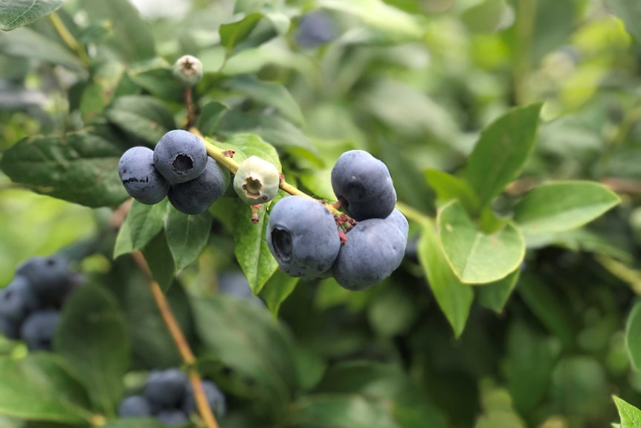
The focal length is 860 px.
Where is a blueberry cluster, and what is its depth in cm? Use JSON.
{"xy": [322, 232], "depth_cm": 17.0}
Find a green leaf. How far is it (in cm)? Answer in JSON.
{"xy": [95, 344], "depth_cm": 29.8}
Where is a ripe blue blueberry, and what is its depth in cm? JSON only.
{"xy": [303, 237], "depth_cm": 16.8}
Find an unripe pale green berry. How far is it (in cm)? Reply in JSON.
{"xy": [256, 181], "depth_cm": 17.4}
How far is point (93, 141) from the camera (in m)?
0.220
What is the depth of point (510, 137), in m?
0.257
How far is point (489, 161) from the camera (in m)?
0.263
